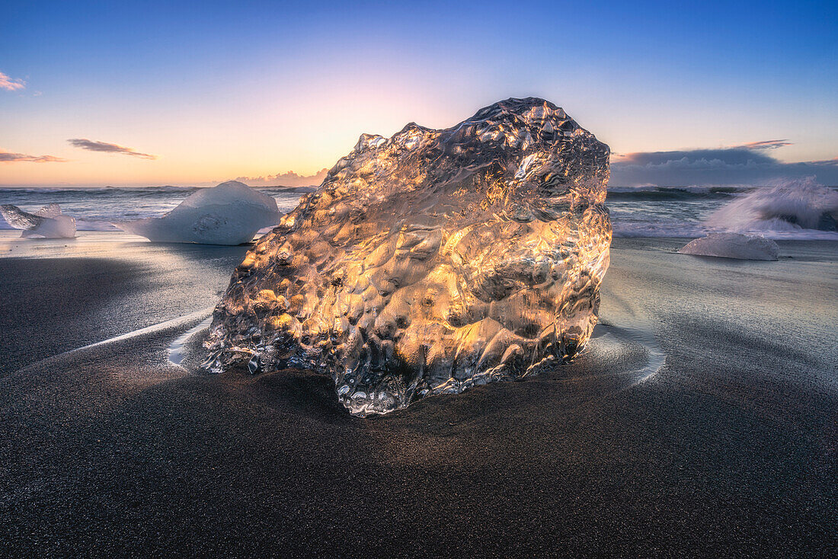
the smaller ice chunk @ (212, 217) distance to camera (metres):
3.93
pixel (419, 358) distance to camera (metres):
1.42
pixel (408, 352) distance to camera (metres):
1.42
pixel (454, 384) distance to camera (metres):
1.43
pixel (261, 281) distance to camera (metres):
1.58
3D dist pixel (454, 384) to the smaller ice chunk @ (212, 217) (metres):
3.05
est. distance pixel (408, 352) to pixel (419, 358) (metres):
0.03
